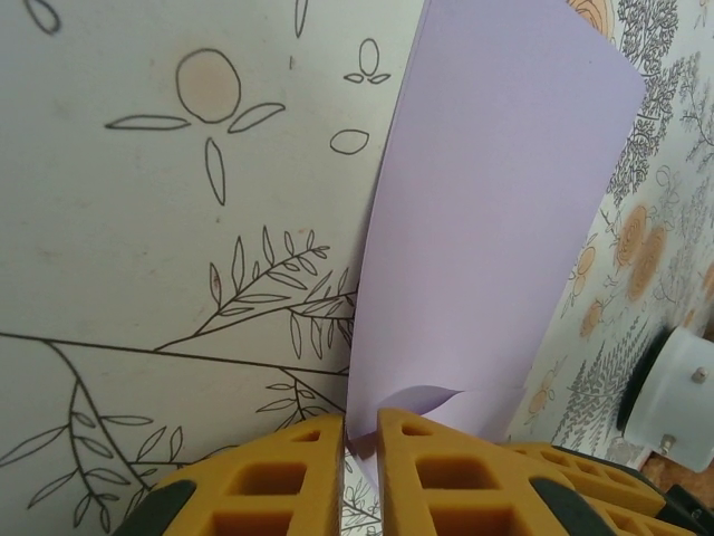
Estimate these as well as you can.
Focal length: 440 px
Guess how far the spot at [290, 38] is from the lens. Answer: 6.4 cm
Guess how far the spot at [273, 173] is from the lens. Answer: 6.9 cm
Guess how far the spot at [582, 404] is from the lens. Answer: 22.7 cm
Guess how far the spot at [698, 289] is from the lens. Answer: 33.0 cm
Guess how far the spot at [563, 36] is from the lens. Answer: 10.8 cm
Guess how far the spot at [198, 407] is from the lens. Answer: 7.4 cm
